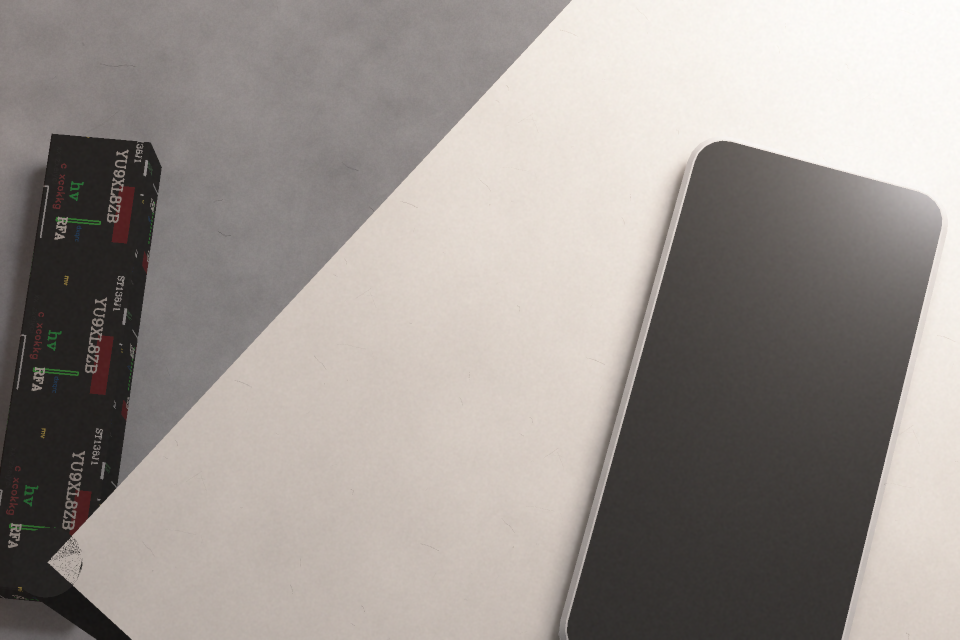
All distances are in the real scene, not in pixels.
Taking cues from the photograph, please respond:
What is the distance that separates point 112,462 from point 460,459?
0.380m

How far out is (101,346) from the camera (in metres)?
0.947

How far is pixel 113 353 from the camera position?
37.26 inches

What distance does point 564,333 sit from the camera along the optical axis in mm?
613

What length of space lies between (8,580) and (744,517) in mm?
430

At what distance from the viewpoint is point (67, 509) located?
929 mm

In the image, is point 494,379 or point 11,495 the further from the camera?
point 11,495

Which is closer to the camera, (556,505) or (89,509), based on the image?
(556,505)

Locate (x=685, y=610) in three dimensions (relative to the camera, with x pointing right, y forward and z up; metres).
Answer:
(0.055, 0.584, -0.078)

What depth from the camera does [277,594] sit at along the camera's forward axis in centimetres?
59.4

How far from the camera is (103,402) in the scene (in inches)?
37.04

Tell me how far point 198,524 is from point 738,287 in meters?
0.163

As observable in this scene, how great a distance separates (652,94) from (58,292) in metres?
0.401

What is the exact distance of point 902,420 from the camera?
606mm

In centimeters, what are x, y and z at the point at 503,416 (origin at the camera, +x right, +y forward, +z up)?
(0.7, 60.7, -2.7)

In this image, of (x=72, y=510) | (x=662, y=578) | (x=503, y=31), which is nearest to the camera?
(x=662, y=578)

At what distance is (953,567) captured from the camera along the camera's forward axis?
59.5 cm
